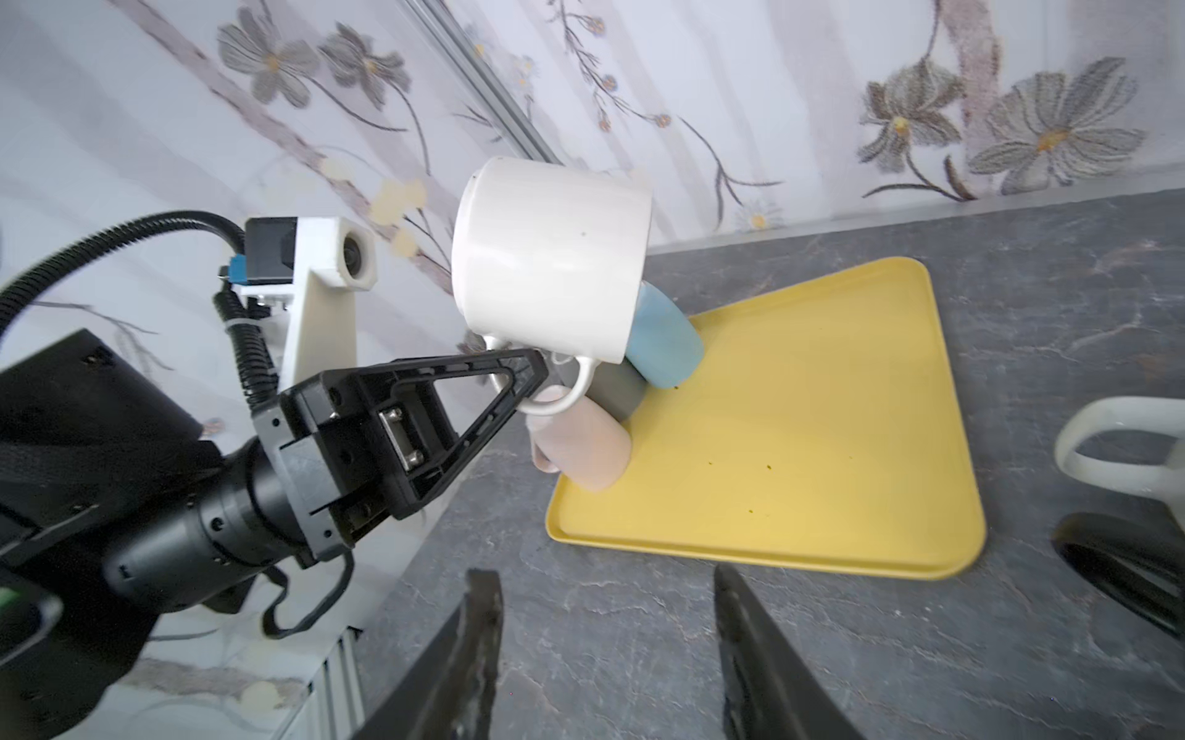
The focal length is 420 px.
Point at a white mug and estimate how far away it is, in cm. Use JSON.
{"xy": [550, 257], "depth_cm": 17.5}
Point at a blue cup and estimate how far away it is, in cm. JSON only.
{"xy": [665, 346], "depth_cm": 45.7}
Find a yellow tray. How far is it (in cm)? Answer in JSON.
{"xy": [834, 448], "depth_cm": 33.3}
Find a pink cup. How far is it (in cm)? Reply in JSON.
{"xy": [584, 448], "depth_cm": 43.3}
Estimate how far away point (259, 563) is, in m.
0.197
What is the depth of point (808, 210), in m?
0.534
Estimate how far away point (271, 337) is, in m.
0.201
